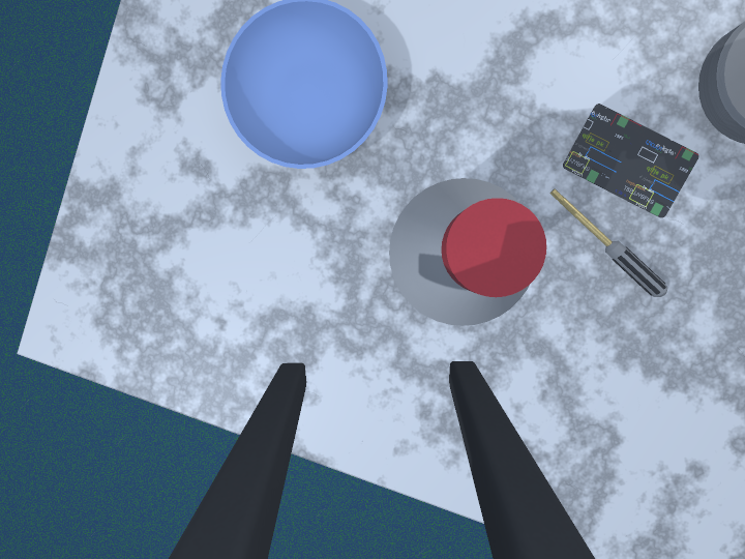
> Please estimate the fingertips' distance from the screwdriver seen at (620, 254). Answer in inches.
Roughly 10.4 inches
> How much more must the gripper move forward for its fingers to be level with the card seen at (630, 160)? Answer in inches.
Roughly 8.9 inches
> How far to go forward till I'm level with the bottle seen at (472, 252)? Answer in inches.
Roughly 1.0 inches
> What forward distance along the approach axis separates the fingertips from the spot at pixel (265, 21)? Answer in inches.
Roughly 9.8 inches
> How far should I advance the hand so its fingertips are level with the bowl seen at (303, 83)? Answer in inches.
Roughly 10.0 inches
